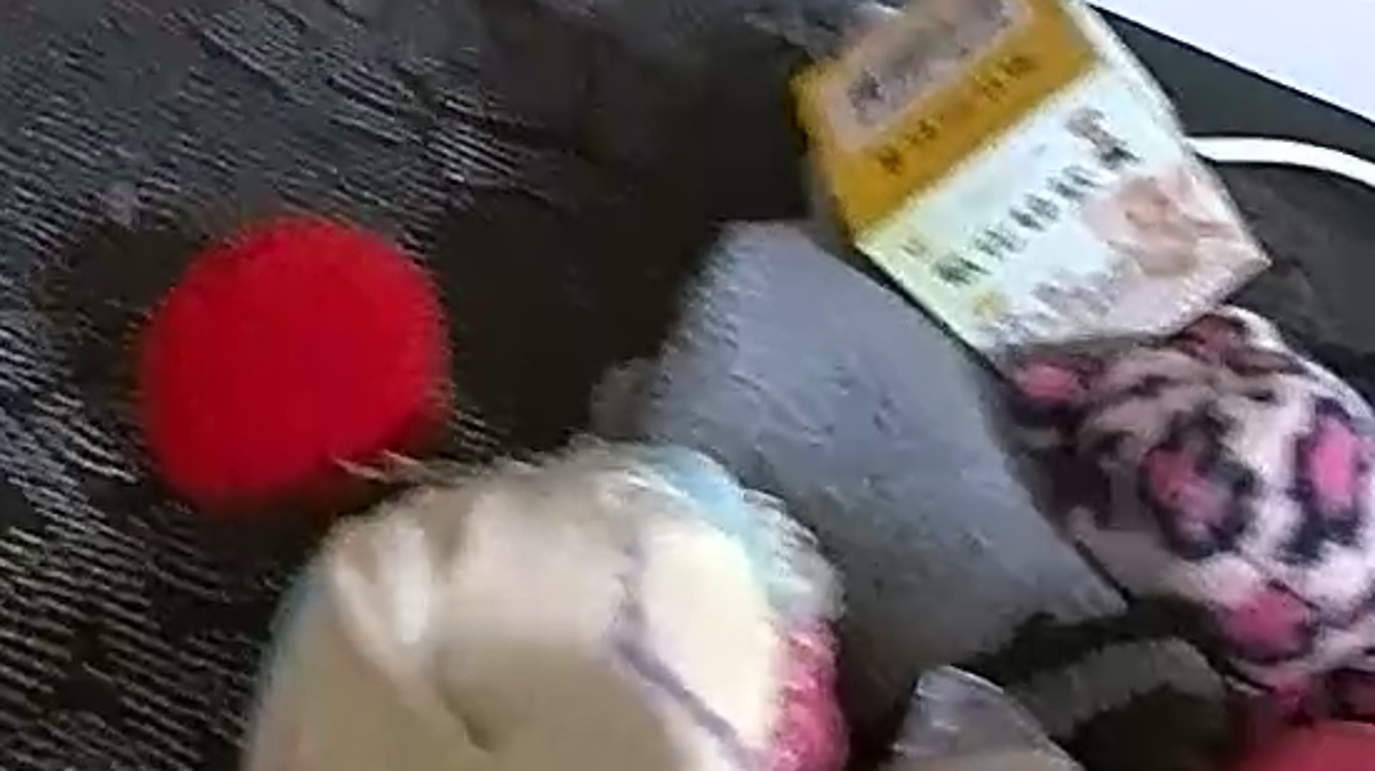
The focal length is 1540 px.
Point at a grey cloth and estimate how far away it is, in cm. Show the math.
Location: (837, 415)
Endpoints: (686, 285), (1009, 643)
Apparent size = sqrt((1009 - 686)^2 + (643 - 285)^2) = 482 px
Real size: about 6.6 cm
Depth = focal length * real size / apparent size = 1540 * 6.6 / 482 = 21.1 cm
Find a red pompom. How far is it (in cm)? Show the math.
Location: (293, 358)
Endpoints: (136, 384), (449, 334)
Apparent size = sqrt((449 - 136)^2 + (384 - 334)^2) = 317 px
Real size: about 4.2 cm
Depth = focal length * real size / apparent size = 1540 * 4.2 / 317 = 20.4 cm
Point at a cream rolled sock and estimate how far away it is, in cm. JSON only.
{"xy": [537, 764], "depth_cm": 15.8}
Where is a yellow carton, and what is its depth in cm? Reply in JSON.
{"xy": [1011, 165], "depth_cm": 20.7}
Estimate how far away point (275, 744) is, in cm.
16.5
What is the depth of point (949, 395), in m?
0.21
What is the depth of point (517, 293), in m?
0.27
